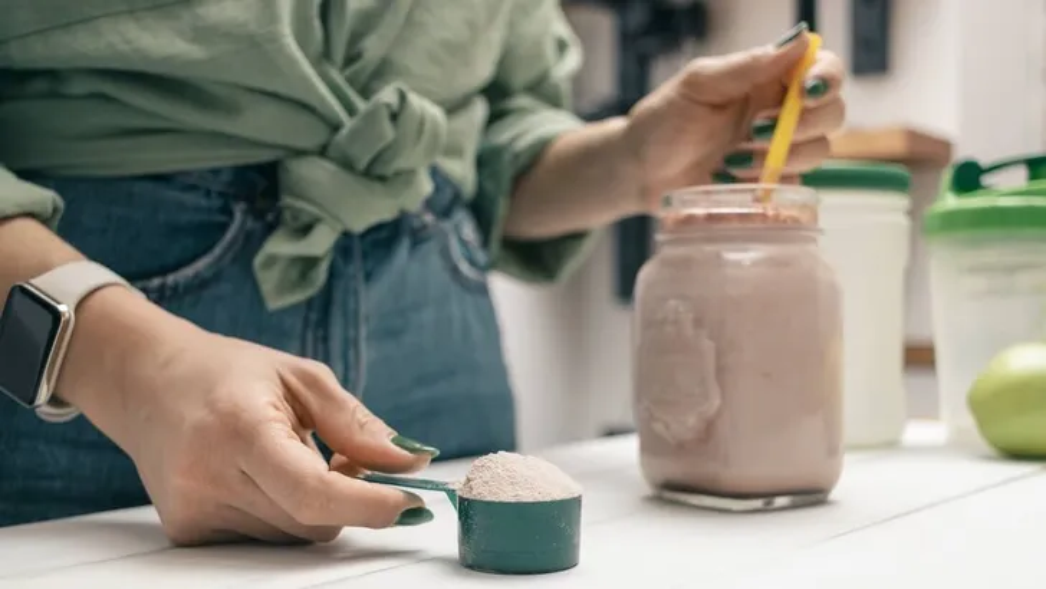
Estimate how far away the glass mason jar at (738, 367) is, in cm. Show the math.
Opposite edges: (738, 183), (738, 511)
True size ≈ 15.7 cm
Size in pixels = 511 − 183 = 328 px
Focal length ≈ 1160 px
Depth = focal length × true size ÷ size in pixels = 1160 × 15.7 ÷ 328 = 55.5 cm
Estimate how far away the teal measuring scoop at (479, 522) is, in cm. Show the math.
Opposite edges: (361, 478), (581, 506)
True size ≈ 8.2 cm
Size in pixels = √((581 − 361)² + (506 − 478)²) = 222 px
Depth = focal length × true size ÷ size in pixels = 1160 × 8.2 ÷ 222 = 42.8 cm
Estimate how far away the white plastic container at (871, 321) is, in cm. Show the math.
Opposite edges: (855, 162), (866, 446)
True size ≈ 19.4 cm
Size in pixels = √((866 − 855)² + (446 − 162)²) = 284 px
Depth = focal length × true size ÷ size in pixels = 1160 × 19.4 ÷ 284 = 79.2 cm
